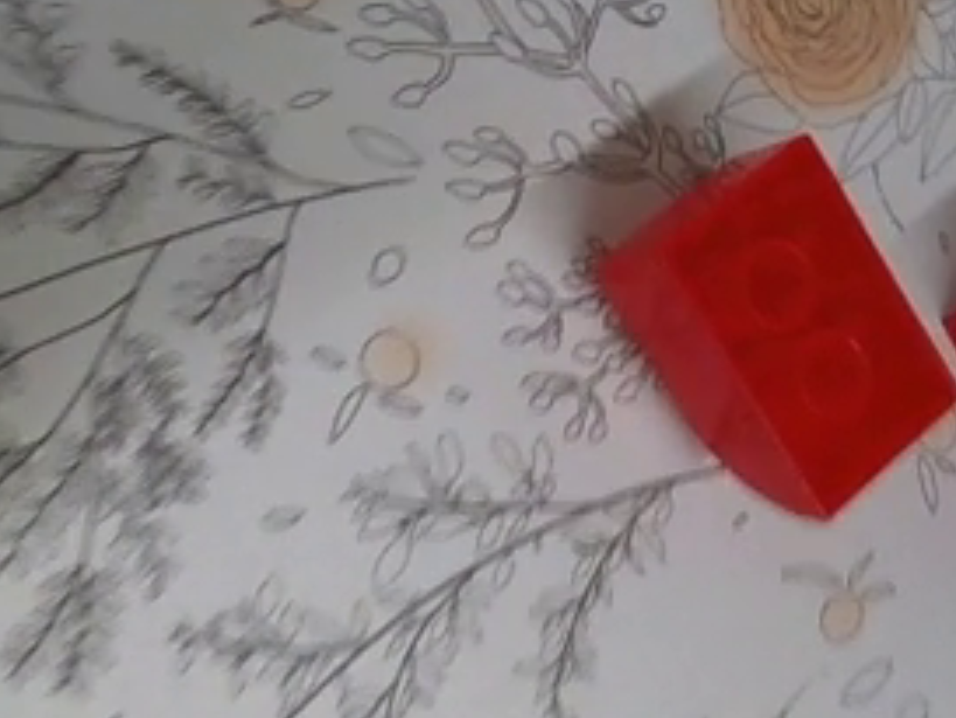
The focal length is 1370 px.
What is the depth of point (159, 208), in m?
0.19
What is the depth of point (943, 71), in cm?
23.1
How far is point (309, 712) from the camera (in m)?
0.20
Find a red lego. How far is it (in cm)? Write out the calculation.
Location: (758, 295)
Edge pixels: (692, 193), (873, 471)
Size in the image = √((873 − 692)² + (471 − 193)²) = 332 px
Physical size ≈ 4.9 cm
Depth = focal length × physical size / size in the image = 1370 × 4.9 / 332 = 20.2 cm
